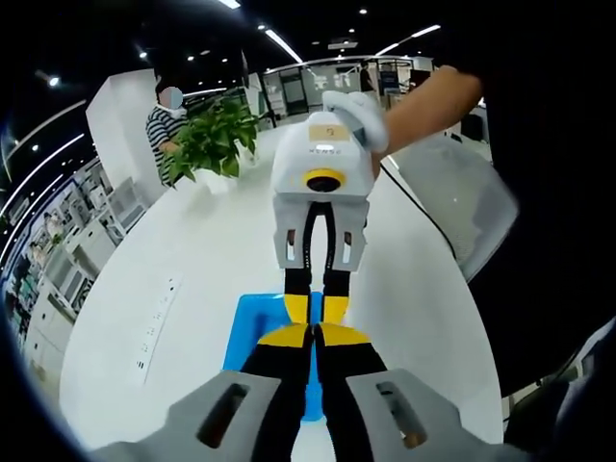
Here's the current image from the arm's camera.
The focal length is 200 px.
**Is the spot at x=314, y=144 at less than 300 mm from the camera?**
yep

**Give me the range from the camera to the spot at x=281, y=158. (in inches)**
4.8 in

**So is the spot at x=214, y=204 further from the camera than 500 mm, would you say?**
yep

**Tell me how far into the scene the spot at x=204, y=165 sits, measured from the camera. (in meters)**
0.560 m

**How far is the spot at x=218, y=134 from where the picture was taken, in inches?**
20.7 in

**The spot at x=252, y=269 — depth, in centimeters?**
38.4 cm

